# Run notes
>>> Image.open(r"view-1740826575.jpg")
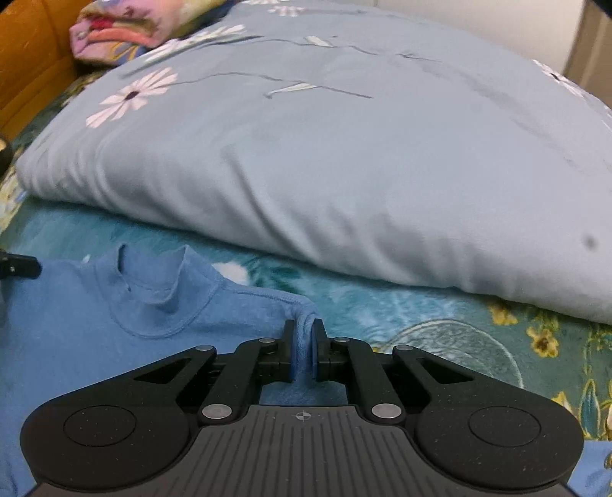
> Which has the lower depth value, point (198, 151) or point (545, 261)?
Point (545, 261)
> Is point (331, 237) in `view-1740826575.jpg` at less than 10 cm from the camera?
No
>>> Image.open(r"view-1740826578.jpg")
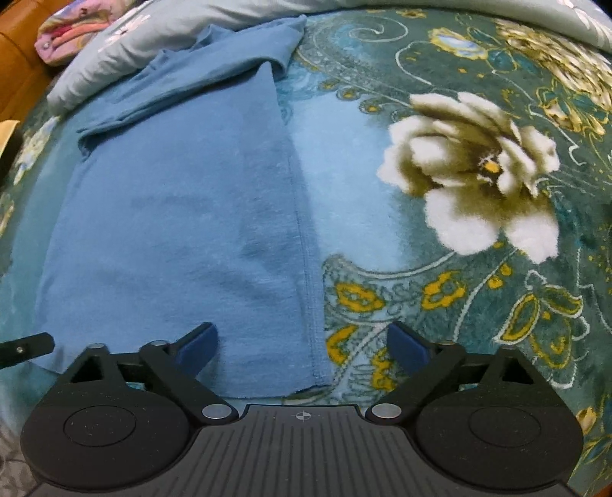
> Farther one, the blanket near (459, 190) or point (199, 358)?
The blanket near (459, 190)
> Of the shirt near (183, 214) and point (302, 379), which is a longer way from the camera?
The shirt near (183, 214)
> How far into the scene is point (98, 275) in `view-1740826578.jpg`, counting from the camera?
21.3 cm
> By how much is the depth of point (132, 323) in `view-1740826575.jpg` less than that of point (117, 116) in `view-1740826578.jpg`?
11.6 cm
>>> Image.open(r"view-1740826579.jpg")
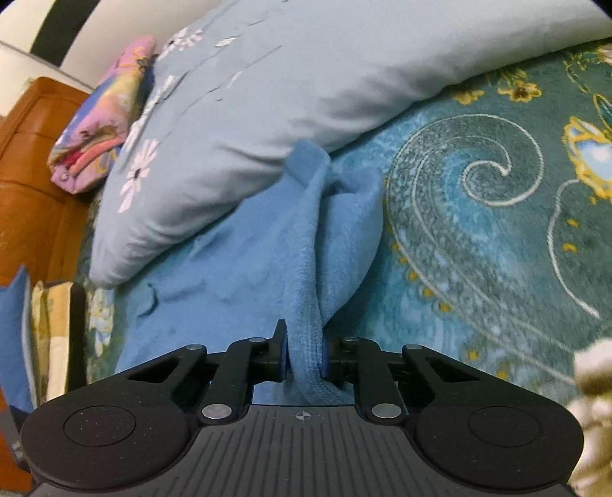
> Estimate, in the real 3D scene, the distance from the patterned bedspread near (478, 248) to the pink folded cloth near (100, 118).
102.5 cm
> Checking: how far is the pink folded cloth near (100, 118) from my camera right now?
66.5 cm
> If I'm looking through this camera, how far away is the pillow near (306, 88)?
24.9 cm
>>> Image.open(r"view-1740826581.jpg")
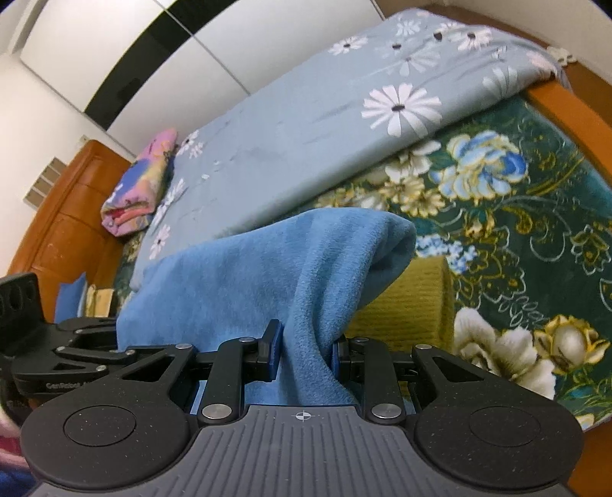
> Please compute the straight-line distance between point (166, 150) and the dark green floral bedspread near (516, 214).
179.2 cm
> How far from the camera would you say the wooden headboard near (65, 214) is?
123.9 cm
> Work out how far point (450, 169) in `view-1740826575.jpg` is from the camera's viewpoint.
21.7 cm
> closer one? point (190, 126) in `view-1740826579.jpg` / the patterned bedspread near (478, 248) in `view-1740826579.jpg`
The patterned bedspread near (478, 248) in `view-1740826579.jpg`
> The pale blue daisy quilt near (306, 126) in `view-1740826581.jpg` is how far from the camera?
79.1 cm
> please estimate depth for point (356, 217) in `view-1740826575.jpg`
19.8 cm
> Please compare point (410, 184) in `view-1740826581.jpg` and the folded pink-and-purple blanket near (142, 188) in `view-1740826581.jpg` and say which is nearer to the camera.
Point (410, 184) in `view-1740826581.jpg`
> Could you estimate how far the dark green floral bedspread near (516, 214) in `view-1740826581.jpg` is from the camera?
36.7 cm
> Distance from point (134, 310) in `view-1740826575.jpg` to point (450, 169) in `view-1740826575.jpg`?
27.2 cm
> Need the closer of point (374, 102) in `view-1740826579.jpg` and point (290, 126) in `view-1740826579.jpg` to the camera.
Point (374, 102) in `view-1740826579.jpg`
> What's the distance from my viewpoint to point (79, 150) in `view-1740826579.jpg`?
72.9 cm
